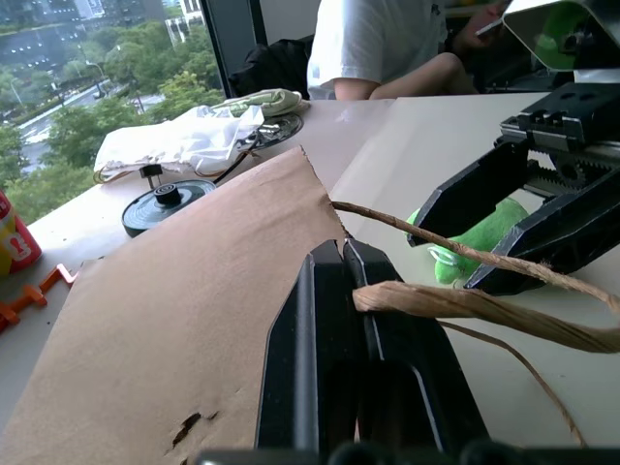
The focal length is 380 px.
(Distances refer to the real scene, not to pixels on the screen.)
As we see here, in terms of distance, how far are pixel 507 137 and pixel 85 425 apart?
207 millimetres

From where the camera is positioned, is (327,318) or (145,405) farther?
(145,405)

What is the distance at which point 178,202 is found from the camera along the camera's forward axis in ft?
1.37

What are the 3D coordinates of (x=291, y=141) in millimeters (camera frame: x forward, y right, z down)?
(575, -31, -142)

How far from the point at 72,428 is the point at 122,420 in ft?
0.07

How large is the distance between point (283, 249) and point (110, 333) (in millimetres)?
77

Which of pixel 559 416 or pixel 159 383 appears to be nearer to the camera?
pixel 159 383

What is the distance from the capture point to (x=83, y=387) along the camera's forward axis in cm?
13.3

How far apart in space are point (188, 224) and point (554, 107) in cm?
16.6

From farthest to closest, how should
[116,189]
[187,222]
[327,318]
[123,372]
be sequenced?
[116,189] > [187,222] > [123,372] > [327,318]

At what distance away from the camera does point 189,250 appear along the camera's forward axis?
16.6 cm

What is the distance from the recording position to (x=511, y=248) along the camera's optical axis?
0.13 metres

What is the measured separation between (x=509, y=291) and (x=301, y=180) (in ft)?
0.28

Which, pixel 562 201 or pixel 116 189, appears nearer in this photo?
pixel 562 201

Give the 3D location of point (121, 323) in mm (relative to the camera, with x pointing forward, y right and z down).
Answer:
(149, -74, 33)

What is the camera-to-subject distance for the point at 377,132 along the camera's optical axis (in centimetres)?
56.4

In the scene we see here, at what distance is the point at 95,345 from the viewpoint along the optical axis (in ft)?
0.48

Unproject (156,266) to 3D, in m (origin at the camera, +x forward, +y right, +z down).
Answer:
(0.167, -0.068, 0.013)

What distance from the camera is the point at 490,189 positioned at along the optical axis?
0.18 m

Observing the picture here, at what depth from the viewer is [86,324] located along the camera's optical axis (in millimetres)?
160

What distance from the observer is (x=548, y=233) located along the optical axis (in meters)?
0.13

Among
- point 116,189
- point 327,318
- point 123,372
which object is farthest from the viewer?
point 116,189

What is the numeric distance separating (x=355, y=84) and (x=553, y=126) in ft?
2.26
